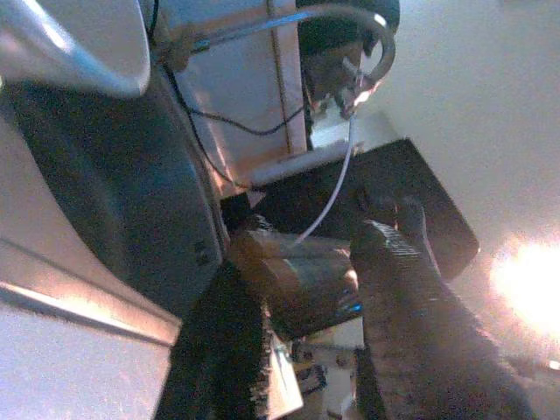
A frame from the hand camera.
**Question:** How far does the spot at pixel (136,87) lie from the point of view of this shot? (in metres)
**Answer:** around 0.124 m

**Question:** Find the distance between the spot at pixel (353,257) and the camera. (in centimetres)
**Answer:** around 8.4 cm

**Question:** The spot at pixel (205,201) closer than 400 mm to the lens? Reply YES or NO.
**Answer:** NO

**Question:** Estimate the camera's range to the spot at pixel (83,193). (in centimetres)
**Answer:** around 54.7 cm

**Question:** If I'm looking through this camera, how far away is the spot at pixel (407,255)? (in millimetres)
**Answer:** around 75 mm

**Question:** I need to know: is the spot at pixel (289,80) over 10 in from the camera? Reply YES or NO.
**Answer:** YES

